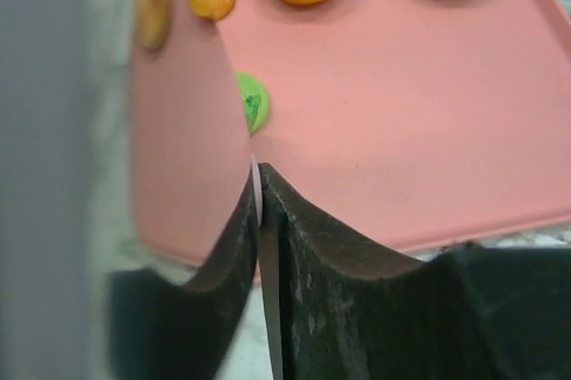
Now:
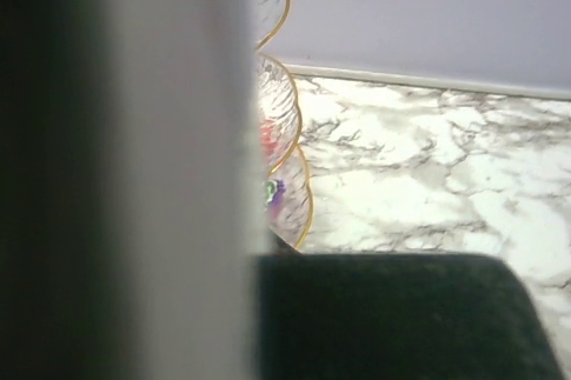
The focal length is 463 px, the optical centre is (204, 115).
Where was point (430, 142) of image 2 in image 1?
out of view
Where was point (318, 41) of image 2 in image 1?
out of view
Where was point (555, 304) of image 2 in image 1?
out of view
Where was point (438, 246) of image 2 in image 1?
out of view
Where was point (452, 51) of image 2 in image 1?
out of view
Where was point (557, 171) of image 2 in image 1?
out of view
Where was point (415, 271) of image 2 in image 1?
on the gripper
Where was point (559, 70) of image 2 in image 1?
out of view
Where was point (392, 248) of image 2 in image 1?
out of view
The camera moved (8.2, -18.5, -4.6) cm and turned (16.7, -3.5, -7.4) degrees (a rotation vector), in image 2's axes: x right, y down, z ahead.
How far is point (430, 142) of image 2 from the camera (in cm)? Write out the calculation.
Same point in image 1: out of view, so can't triangulate
Depth ≈ 51.2 cm
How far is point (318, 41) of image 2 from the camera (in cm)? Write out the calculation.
Same point in image 1: out of view, so can't triangulate
Depth ≈ 59.4 cm
